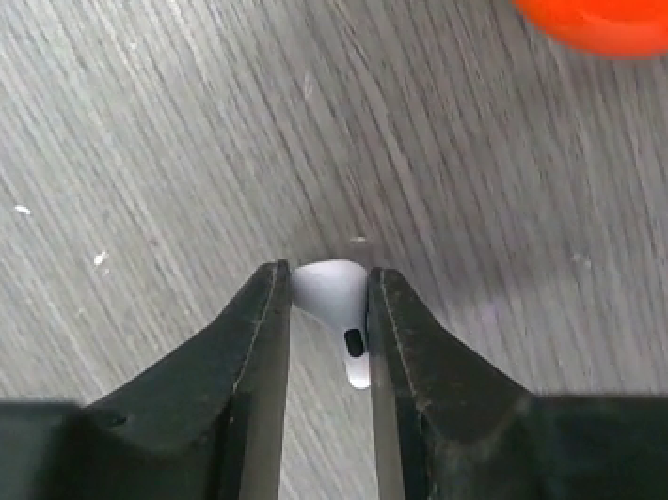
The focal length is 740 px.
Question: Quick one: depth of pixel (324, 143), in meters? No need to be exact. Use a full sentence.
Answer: The depth of pixel (324, 143) is 0.15 m.

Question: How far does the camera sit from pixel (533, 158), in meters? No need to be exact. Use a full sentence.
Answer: The distance from the camera to pixel (533, 158) is 0.15 m.

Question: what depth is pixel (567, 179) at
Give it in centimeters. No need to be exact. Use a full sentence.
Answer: Measured from the camera, pixel (567, 179) is 15 cm away.

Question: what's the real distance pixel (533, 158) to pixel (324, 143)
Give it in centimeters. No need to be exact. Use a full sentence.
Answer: The vector from pixel (533, 158) to pixel (324, 143) has a length of 4 cm.

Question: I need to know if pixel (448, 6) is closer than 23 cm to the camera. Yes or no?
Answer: Yes.

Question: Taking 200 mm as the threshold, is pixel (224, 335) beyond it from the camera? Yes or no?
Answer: No.

